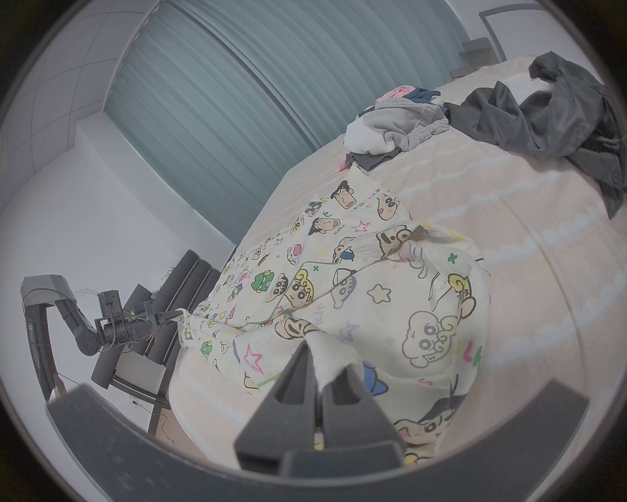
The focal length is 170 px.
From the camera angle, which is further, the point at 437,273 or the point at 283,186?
the point at 283,186

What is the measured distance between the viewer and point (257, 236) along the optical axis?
58.4 cm

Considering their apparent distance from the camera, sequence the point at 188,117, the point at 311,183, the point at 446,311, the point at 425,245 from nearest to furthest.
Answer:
the point at 446,311 → the point at 425,245 → the point at 311,183 → the point at 188,117

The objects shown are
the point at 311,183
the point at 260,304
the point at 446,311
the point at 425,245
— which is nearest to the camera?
the point at 446,311

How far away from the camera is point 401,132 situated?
0.32 meters

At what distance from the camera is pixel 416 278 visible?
145 mm

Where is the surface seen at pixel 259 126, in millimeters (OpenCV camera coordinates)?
(-470, -1093, 1240)

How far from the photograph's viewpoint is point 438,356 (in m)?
0.09

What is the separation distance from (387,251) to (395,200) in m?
0.10

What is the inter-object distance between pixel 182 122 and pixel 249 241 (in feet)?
5.59

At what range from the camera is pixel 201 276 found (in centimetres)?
170.9

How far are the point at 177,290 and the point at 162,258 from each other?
0.41 meters

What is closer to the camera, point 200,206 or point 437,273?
point 437,273

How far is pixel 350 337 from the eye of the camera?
14.1 cm

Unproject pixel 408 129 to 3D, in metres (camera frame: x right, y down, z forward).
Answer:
(0.228, -0.291, 0.318)

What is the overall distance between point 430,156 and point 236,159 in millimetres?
1719

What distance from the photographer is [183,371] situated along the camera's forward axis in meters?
0.27

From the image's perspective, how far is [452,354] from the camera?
8.7cm

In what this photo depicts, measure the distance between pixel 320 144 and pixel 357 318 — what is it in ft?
4.95

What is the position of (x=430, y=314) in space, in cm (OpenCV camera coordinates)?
(9.5, 5.1, 11.5)

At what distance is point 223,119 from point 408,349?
6.168 ft

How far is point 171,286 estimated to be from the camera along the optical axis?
4.580ft

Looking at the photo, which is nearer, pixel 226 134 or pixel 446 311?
pixel 446 311
